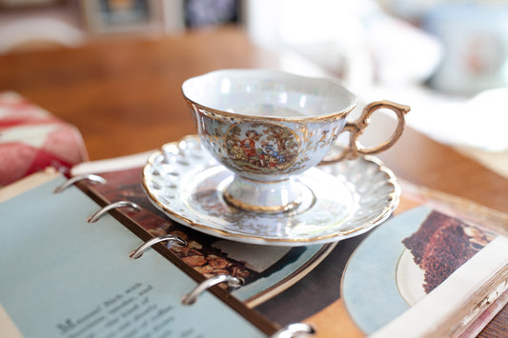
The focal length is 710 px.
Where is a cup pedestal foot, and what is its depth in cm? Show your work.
Location: (263, 195)
Opposite edges: (224, 193), (301, 197)
Span in pixels = √((301 − 224)² + (197 − 193)²) = 77 px
Actual span ≈ 4.2 cm
Depth = focal length × actual span ÷ span in pixels = 710 × 4.2 ÷ 77 = 38.7 cm
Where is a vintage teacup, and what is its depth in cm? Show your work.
Location: (275, 130)
Opposite edges: (197, 127), (399, 134)
Span in pixels = √((399 − 197)² + (134 − 127)²) = 202 px
Actual span ≈ 10.9 cm
Depth = focal length × actual span ÷ span in pixels = 710 × 10.9 ÷ 202 = 38.3 cm
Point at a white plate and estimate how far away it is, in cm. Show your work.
Location: (307, 224)
Opposite edges: (143, 186), (395, 207)
Span in pixels = √((395 − 143)² + (207 − 186)²) = 253 px
Actual span ≈ 13.8 cm
Depth = focal length × actual span ÷ span in pixels = 710 × 13.8 ÷ 253 = 38.7 cm
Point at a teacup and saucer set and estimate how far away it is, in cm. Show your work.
Location: (273, 161)
Opposite edges: (151, 155), (393, 174)
Span in pixels = √((393 − 151)² + (174 − 155)²) = 243 px
Actual span ≈ 13.2 cm
Depth = focal length × actual span ÷ span in pixels = 710 × 13.2 ÷ 243 = 38.6 cm
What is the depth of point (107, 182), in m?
0.415
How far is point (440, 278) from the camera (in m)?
0.335
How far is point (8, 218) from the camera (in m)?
0.371
